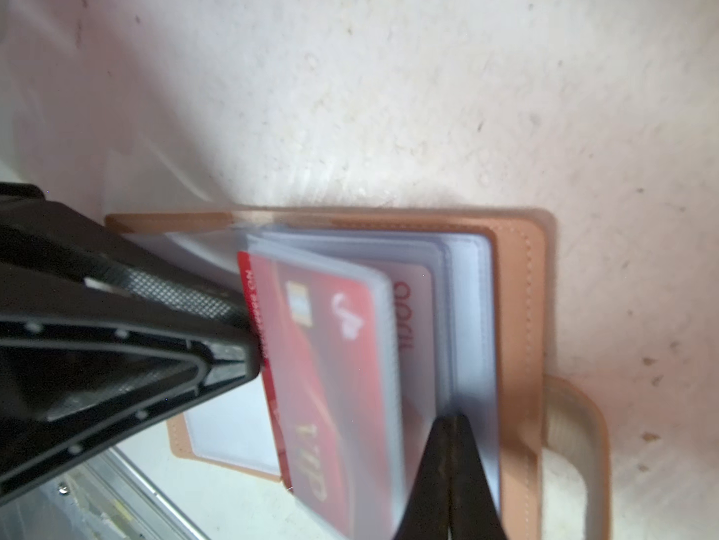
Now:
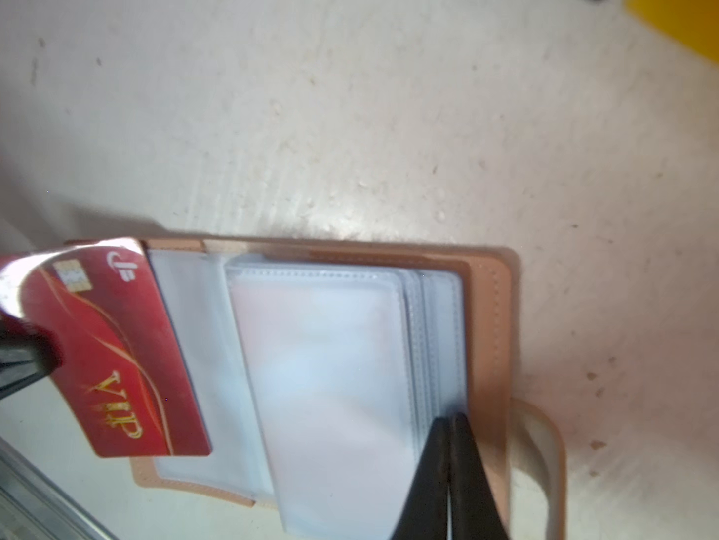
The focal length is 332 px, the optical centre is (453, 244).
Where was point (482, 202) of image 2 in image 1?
[532, 164]
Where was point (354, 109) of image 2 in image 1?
[394, 60]
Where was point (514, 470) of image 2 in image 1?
[549, 460]
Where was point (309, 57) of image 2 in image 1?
[347, 3]
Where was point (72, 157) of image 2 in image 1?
[114, 121]
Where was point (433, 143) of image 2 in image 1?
[479, 97]
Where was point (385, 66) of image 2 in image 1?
[429, 9]
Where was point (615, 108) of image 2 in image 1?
[700, 47]
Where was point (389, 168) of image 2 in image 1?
[430, 126]
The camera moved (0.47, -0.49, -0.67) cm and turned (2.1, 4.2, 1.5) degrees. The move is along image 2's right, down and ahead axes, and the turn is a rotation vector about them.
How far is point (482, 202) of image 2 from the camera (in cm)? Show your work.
Same point in image 1: (532, 164)
Lens distortion: small
With the camera's turn undone = (532, 164) rotated by (-2.1, -4.2, -1.5) degrees = (504, 176)
Parallax in y = 176 - 202 = -26 px
Pixels from centre = 176 - 244 = -68 px
Depth = (focal length * move down - pixels from centre * move ahead) / parallax = (332 * (-0.49) - (-68) * (-0.67)) / (-26) = (-162.68 - 45.56) / (-26) = -208.24 / (-26) = 8.0 cm
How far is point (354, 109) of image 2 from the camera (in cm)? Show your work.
Same point in image 1: (394, 60)
Lens distortion: small, but non-square pixels can throw off triangulation
Depth by eye ~ 8.5 cm
